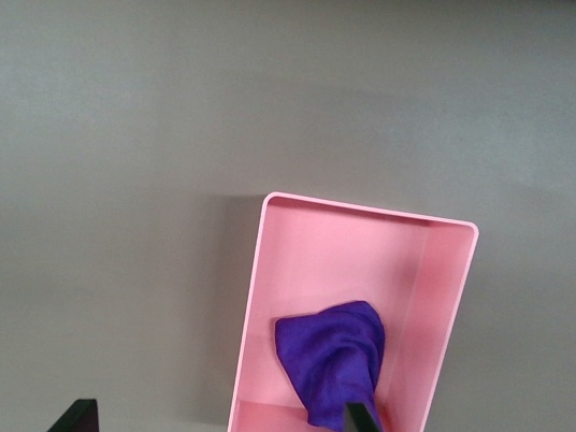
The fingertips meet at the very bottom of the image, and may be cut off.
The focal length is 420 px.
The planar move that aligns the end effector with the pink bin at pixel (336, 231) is 5.0 in right and 2.0 in up.
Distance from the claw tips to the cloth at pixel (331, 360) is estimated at 16.9 in.
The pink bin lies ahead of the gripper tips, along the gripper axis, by 15.6 in.
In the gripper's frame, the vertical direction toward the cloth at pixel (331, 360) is down.
